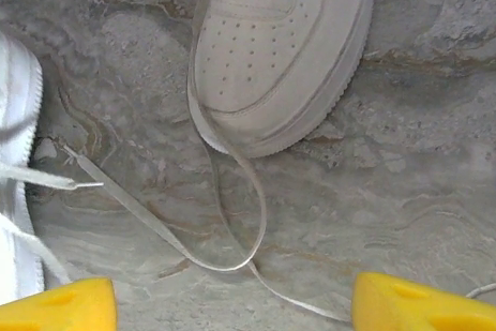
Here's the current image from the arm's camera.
What left-right and up-down translation of the end effector aligns it with the shoe at pixel (282, 40), leaving depth alone in inches? Digits only. Count left and up as positive. Answer: [-1.2, 0.8]
If the hand keeps moving straight where it points, how far until the fingertips are level with the shoe at pixel (282, 40) in inches? Digits only. Answer: 6.7
